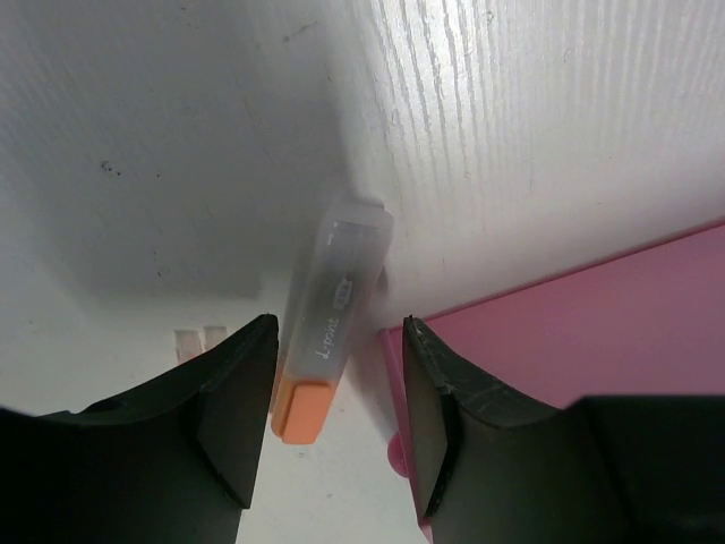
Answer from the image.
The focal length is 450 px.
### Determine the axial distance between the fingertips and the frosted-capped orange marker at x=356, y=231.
2 cm

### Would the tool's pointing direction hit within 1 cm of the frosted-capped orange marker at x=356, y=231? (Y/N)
N

